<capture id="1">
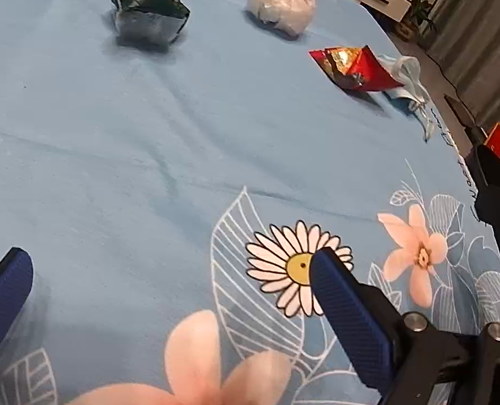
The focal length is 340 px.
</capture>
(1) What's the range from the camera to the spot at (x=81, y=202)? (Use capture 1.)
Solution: 14.9 cm
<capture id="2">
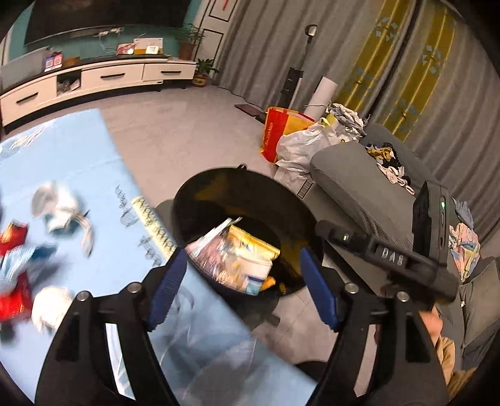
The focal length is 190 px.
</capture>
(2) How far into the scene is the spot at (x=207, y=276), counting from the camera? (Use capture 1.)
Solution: 16.1 cm
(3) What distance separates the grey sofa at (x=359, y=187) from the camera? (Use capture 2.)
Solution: 58.2 cm
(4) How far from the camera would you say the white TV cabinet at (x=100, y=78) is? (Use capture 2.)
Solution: 104.2 cm
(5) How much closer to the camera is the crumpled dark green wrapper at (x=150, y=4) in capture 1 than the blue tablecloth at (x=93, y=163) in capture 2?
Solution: 4.7 cm
